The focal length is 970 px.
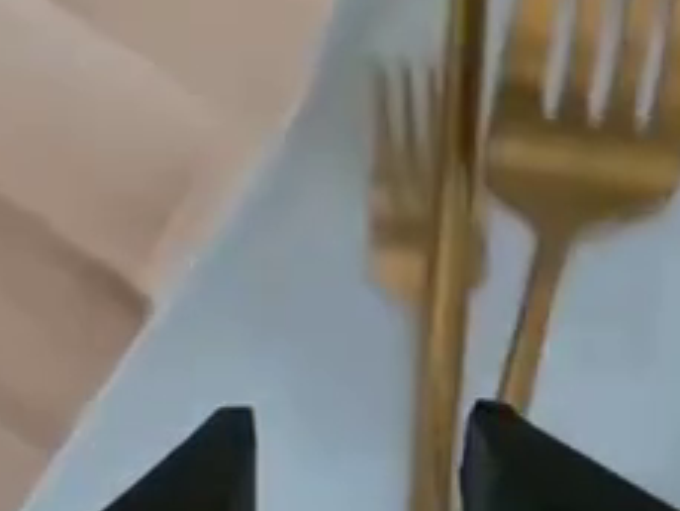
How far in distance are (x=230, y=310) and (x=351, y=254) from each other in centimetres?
3.1

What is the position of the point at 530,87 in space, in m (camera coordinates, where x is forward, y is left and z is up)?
(0.131, -0.025, 0.022)

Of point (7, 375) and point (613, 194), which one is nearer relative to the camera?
point (613, 194)

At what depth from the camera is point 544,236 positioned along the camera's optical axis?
0.146 metres

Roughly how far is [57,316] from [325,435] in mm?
69

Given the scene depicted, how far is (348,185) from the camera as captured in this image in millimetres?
214

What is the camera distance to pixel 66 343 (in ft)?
0.738

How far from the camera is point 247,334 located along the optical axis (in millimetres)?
220

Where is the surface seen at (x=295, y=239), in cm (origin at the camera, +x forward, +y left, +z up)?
(21.7, 1.0, 0.4)

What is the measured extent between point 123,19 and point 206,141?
1.32 inches

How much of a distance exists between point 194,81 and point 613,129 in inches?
4.31

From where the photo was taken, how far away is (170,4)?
0.707 ft

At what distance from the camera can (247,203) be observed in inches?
8.57

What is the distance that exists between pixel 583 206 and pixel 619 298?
0.076 meters

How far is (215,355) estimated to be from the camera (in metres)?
0.221

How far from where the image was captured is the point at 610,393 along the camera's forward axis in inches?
8.36

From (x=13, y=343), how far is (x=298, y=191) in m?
0.078

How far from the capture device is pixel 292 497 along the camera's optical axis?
0.728 ft

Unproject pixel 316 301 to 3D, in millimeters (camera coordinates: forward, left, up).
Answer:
(217, 6, -10)

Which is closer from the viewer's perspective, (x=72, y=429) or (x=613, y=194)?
(x=613, y=194)
